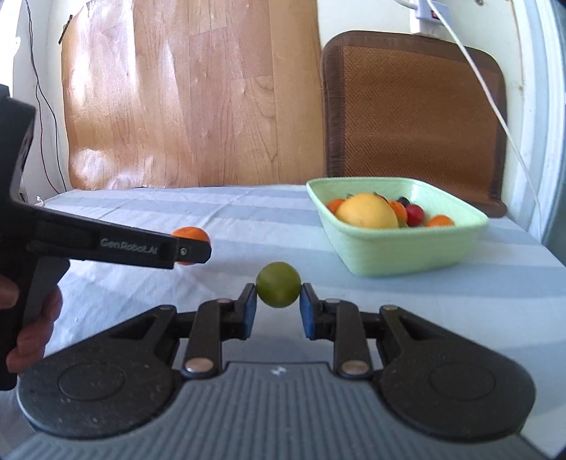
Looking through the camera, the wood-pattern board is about 490 mm away.
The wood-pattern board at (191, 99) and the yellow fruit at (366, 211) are 451 mm apart.
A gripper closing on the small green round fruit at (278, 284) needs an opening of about 24 mm.
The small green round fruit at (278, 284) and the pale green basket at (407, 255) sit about 128 mm from each other.
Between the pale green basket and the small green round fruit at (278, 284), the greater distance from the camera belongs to the pale green basket.
